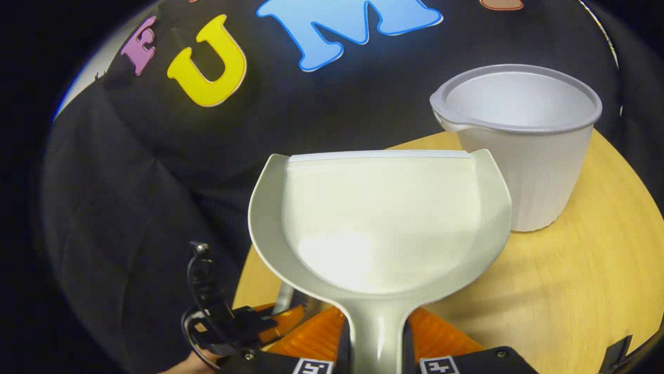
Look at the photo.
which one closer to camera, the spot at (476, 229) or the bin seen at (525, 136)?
The spot at (476, 229)
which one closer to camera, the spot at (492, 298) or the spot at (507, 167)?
The spot at (507, 167)
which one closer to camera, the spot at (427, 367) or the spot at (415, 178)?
The spot at (427, 367)
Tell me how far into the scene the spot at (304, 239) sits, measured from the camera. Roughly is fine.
Around 0.17 m
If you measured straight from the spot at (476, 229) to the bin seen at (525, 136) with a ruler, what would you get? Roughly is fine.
Around 0.13 m
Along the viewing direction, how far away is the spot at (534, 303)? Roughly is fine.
Around 0.19 m
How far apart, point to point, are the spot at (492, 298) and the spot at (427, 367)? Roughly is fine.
Around 0.31 m
